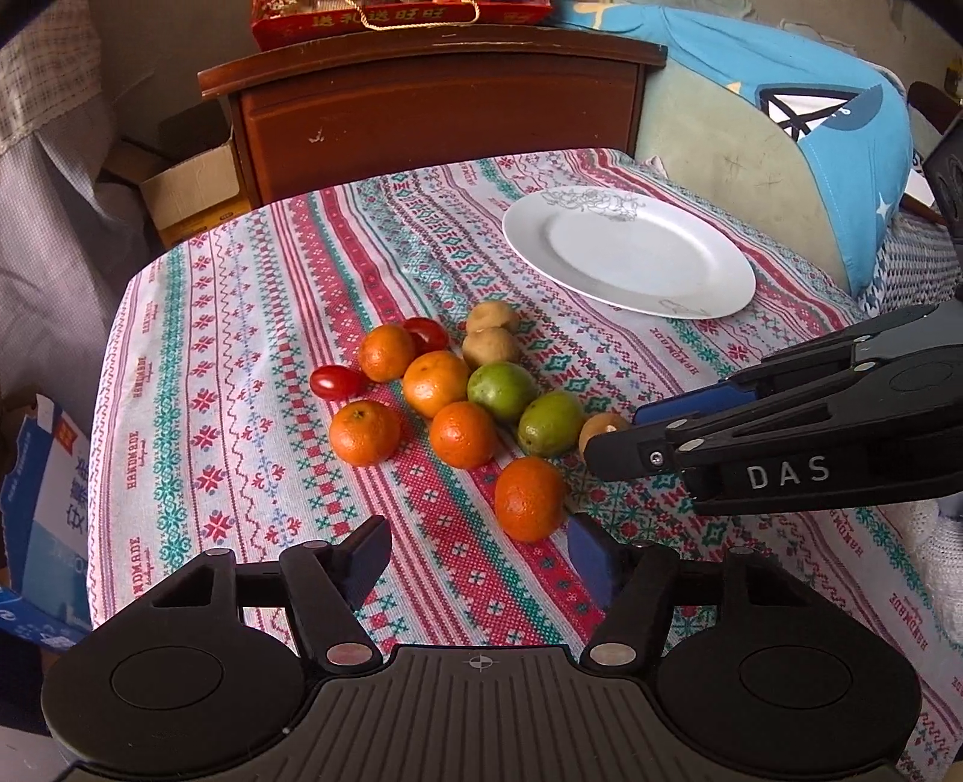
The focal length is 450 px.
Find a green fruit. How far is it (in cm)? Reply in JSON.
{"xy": [499, 387], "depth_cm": 20.2}
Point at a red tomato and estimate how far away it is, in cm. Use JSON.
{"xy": [332, 381], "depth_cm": 22.2}
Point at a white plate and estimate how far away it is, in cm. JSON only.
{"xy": [630, 251], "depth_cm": 32.7}
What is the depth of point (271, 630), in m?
0.150
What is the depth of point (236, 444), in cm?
20.8
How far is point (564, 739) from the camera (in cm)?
4.4
